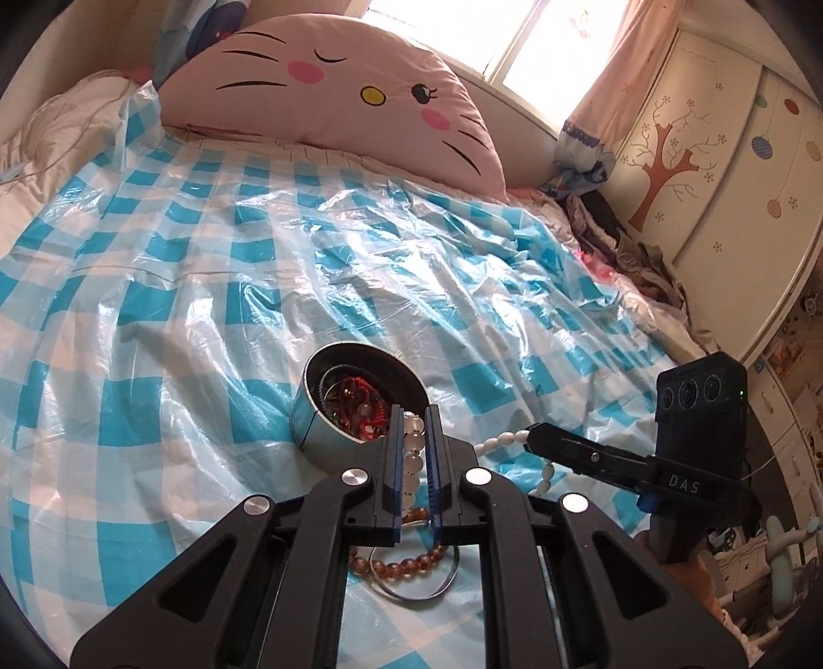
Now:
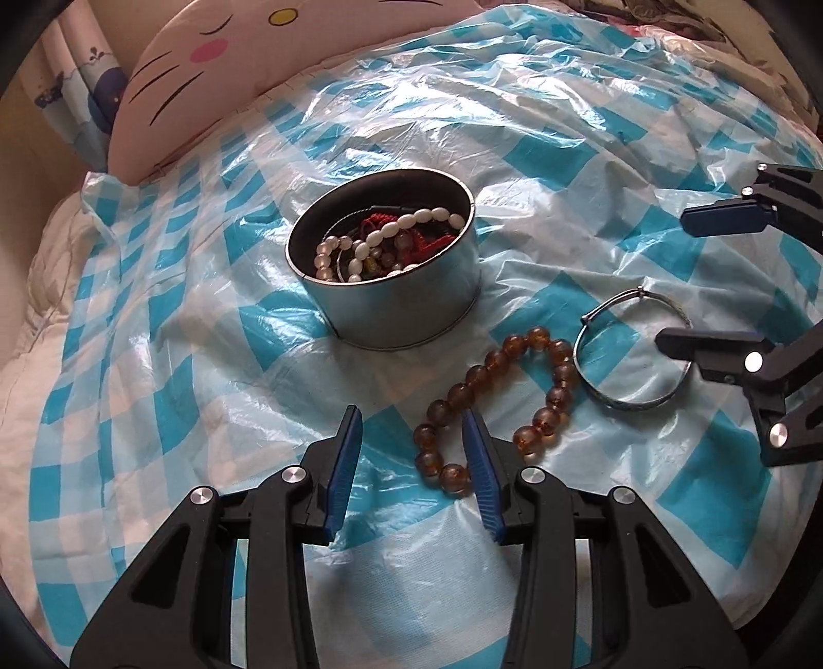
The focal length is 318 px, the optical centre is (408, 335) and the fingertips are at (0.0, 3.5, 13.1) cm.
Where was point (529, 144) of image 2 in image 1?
[474, 371]
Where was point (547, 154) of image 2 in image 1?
[482, 384]
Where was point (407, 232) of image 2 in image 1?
[371, 402]
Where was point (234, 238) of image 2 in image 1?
[237, 300]
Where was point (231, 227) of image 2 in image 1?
[236, 284]
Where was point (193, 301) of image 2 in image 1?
[183, 333]
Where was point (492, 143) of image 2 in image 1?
[451, 355]
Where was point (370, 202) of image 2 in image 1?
[361, 363]
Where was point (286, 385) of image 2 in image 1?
[253, 464]
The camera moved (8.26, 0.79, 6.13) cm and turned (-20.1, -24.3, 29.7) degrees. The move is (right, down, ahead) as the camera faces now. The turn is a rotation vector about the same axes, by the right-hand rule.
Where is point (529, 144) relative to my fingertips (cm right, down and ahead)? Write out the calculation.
Same point in image 1: (474, 371)
Lens distortion: too large to triangulate
Depth by eye ≈ 19.8 cm
Right of the camera ≈ 9.2 cm
Down from the camera ≈ -14.5 cm
Offset = (right, down, depth) − fingertips = (9.2, -14.5, 19.8) − (0.0, 3.5, 13.1) = (9.2, -18.0, 6.7) cm
If I closed now, would that point be between the fingertips? no
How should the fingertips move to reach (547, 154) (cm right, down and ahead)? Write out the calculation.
Same point in image 1: (482, 384)
Lens distortion: too large to triangulate
Depth by eye ≈ 19.0 cm
Right of the camera ≈ 10.2 cm
Down from the camera ≈ -13.3 cm
Offset = (right, down, depth) − fingertips = (10.2, -13.3, 19.0) − (0.0, 3.5, 13.1) = (10.2, -16.8, 5.9) cm
If I closed now, would that point be between the fingertips? no
